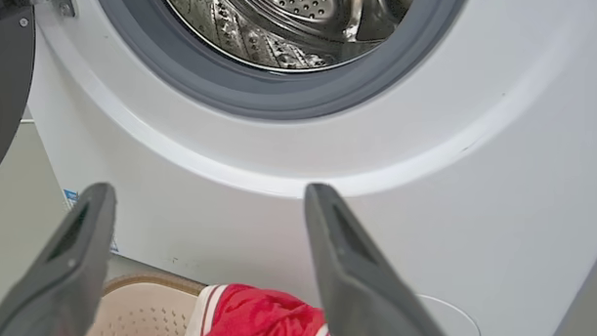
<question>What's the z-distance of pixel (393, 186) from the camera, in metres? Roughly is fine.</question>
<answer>I'd say 0.46 metres.</answer>
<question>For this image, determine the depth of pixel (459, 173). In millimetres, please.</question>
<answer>429 millimetres.</answer>
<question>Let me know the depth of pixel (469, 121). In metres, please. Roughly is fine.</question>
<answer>It's roughly 0.42 metres from the lens.</answer>
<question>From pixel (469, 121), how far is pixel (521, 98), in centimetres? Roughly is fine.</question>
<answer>I get 4 centimetres.</answer>
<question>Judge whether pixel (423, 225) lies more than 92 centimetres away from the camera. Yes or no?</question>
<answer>No</answer>
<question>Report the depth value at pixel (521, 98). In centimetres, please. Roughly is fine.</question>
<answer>38 centimetres.</answer>
